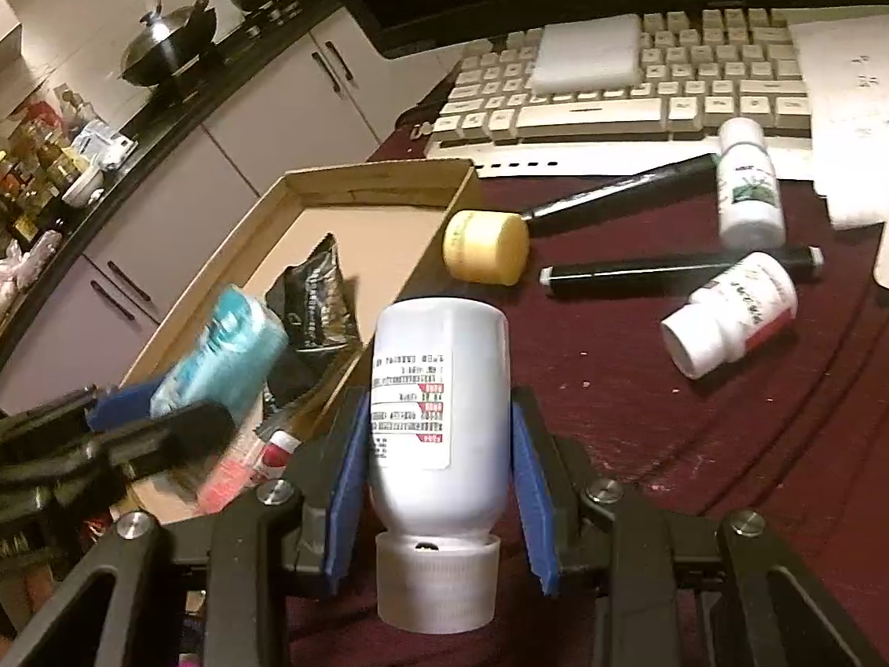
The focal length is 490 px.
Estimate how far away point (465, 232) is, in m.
0.26
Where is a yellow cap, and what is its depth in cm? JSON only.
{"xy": [484, 245], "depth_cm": 25.1}
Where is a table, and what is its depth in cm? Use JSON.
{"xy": [838, 449], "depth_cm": 13.4}
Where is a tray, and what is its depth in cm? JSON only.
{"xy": [367, 182], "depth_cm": 36.9}
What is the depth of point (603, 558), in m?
0.07
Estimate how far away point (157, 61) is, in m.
1.02
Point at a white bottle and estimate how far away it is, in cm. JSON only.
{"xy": [441, 410], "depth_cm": 10.2}
